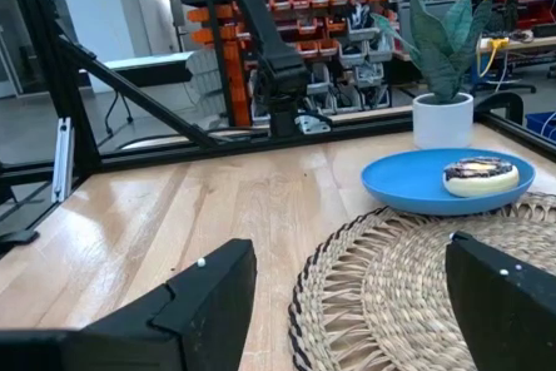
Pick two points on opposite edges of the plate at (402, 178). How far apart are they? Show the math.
Physical size: about 18.4 cm
Opposite edges: (363, 181), (531, 181)
Apparent size = 531 - 363 = 168 px
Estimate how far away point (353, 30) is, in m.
2.143
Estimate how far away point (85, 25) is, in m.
4.669
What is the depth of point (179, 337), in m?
0.057
